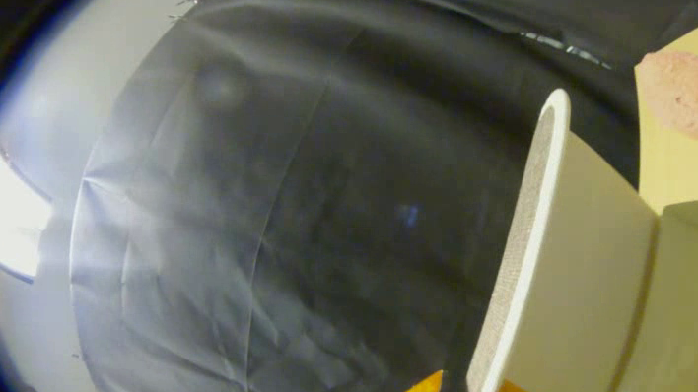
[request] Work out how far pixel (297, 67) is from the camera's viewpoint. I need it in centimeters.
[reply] Roughly 63.8 cm.
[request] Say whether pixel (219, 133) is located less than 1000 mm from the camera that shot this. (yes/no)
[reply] Yes.
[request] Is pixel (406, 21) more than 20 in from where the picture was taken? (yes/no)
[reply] Yes.
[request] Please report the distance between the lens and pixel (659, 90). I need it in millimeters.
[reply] Roughly 260 mm.
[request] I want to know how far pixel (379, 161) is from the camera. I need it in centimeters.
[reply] Roughly 55.9 cm.
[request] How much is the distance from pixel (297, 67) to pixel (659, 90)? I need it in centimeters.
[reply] Roughly 64.3 cm.
